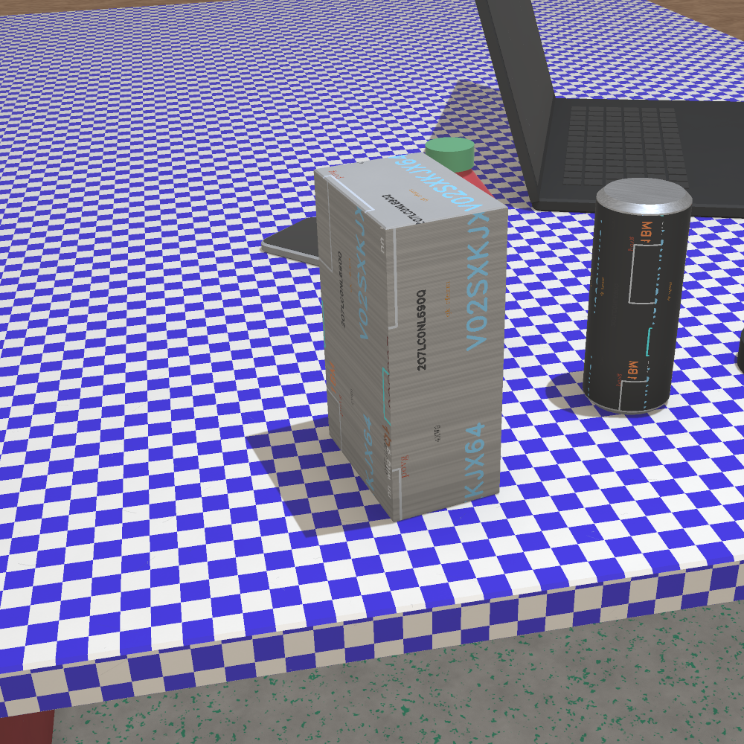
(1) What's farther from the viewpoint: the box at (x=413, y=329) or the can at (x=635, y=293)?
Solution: The can
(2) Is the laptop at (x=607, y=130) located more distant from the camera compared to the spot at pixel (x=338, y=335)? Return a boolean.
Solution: True
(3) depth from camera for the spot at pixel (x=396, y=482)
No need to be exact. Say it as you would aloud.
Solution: Fifty-six centimetres
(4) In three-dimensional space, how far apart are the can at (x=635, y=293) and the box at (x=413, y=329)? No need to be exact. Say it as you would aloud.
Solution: Sixteen centimetres
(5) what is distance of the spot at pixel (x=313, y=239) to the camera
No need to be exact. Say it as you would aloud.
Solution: Ninety centimetres
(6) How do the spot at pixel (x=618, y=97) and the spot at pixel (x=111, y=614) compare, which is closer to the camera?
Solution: The spot at pixel (x=111, y=614)
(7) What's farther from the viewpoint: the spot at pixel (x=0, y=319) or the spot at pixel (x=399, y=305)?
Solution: The spot at pixel (x=0, y=319)
